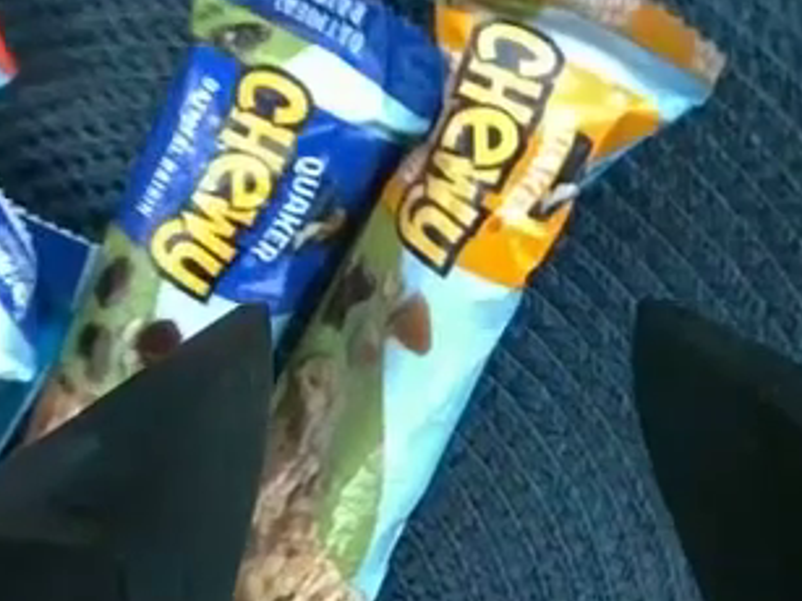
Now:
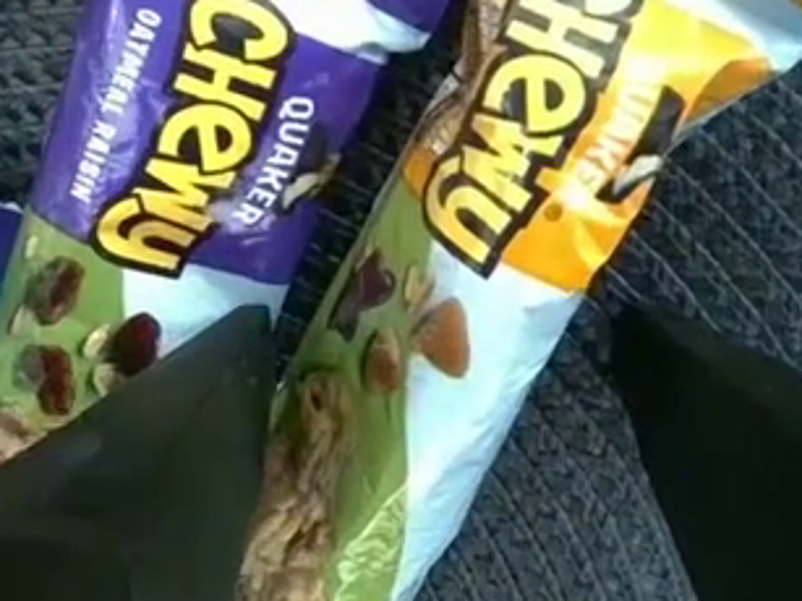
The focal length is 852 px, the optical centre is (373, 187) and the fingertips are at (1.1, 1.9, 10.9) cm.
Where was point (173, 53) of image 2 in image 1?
[223, 114]
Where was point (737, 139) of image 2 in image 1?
[667, 173]
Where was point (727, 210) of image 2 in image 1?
[660, 231]
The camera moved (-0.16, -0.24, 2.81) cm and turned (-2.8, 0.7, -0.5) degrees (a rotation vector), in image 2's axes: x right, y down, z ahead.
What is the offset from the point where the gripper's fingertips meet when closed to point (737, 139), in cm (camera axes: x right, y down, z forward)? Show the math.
In image 1: (667, 173)
Lens distortion: small
Without the rotation = (667, 173) rotated by (2.8, -0.7, 0.5) degrees = (656, 134)
Disparity in x = 656 - 737 = -81 px
Pixels from centre = 656 - 373 = 283 px
Depth = (focal length * move right - pixels from centre * move ahead) / disparity = (852 * (-0.16) - 283 * 2.81) / (-81) = (-136.32 - 795.23) / (-81) = -931.55 / (-81) = 11.5 cm
Right of the camera = (x - centre x) * depth / focal length = (737 - 373) * 11.5 / 852 = 4.9 cm
Down from the camera = (y - centre y) * depth / focal length = (139 - 187) * 11.5 / 852 = -0.6 cm
Offset = (right, down, depth) - fingertips = (4.9, -0.6, 11.5) - (1.1, 1.9, 10.9) = (3.8, -2.5, 0.6) cm
Would the fingertips close on that exact spot? no
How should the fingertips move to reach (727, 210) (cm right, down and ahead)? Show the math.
In image 1: (660, 231)
Lens distortion: small
Without the rotation = (660, 231) rotated by (2.8, -0.7, 0.5) degrees = (648, 192)
Disparity in x = 648 - 727 = -79 px
Pixels from centre = 648 - 373 = 275 px
Depth = (focal length * move right - pixels from centre * move ahead) / disparity = (852 * (-0.16) - 275 * 2.81) / (-79) = (-136.32 - 772.75) / (-79) = -909.07 / (-79) = 11.5 cm
Right of the camera = (x - centre x) * depth / focal length = (727 - 373) * 11.5 / 852 = 4.8 cm
Down from the camera = (y - centre y) * depth / focal length = (210 - 187) * 11.5 / 852 = 0.3 cm
Offset = (right, down, depth) - fingertips = (4.8, 0.3, 11.5) - (1.1, 1.9, 10.9) = (3.7, -1.6, 0.6) cm
Would the fingertips close on that exact spot? maybe
